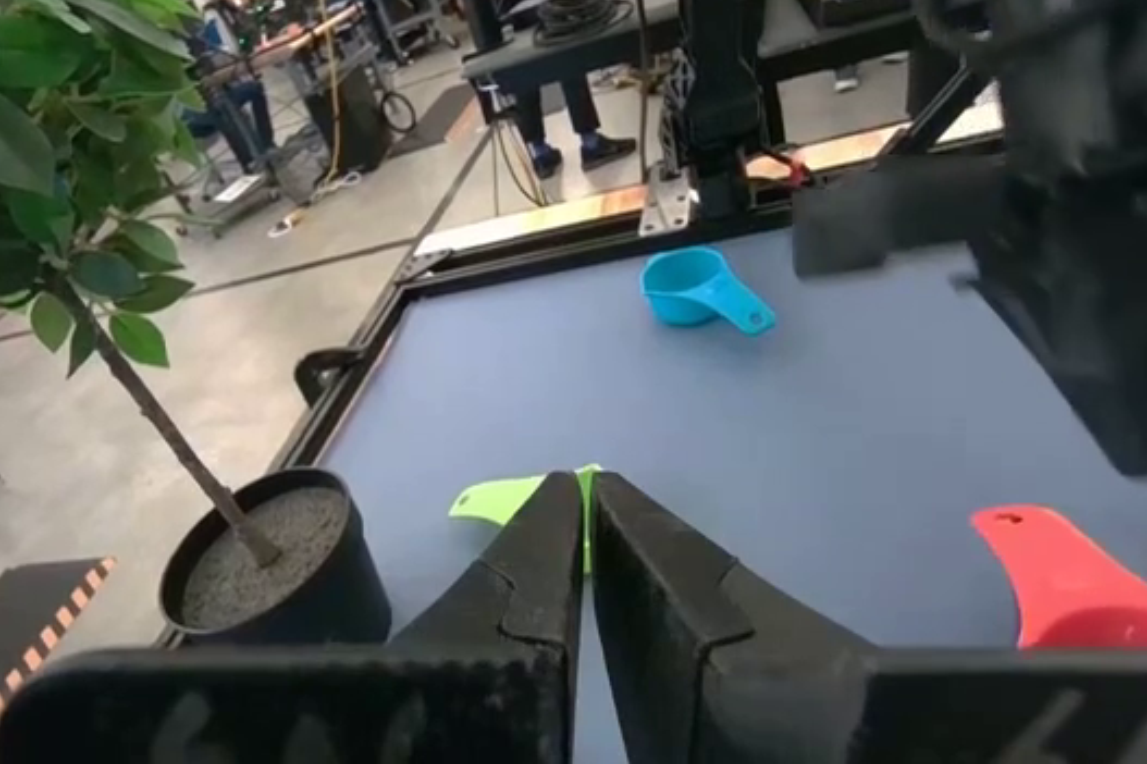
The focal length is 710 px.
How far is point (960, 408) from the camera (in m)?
0.451
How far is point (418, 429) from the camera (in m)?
0.643
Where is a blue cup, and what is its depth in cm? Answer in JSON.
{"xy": [695, 292], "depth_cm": 58.0}
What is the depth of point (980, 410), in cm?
44.6
